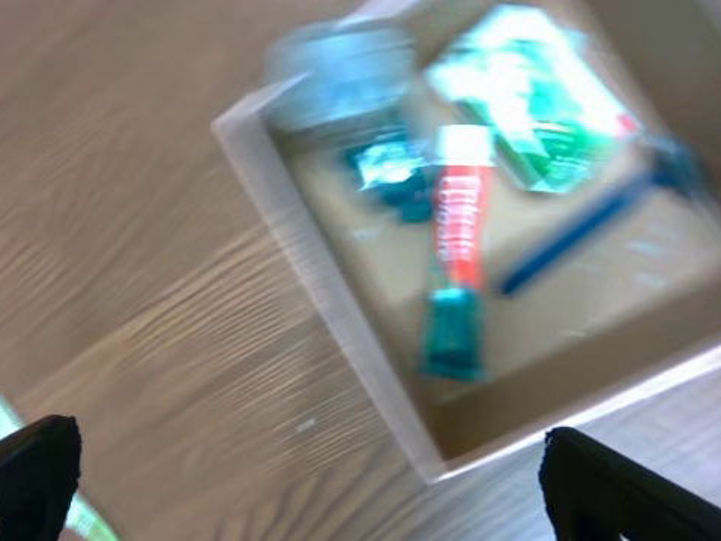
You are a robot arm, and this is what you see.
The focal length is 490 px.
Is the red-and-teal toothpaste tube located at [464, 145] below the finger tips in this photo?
No.
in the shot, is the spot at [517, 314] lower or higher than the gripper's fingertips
The spot at [517, 314] is higher in the shot.
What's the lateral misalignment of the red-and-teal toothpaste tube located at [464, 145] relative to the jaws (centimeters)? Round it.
My estimate is 9 centimeters to the right.
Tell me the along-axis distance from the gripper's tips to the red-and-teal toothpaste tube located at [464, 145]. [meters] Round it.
Roughly 0.22 meters.
